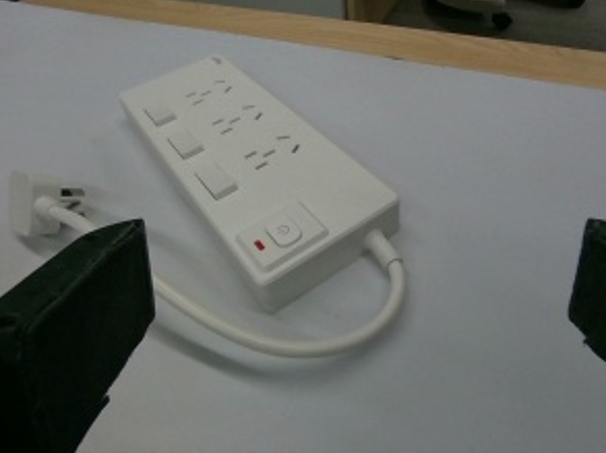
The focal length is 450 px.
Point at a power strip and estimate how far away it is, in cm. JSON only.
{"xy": [257, 176], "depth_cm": 25.1}
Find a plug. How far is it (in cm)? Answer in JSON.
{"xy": [32, 205], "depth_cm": 24.3}
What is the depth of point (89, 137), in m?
0.336
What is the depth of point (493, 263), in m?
0.226
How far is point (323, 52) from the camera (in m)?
0.389
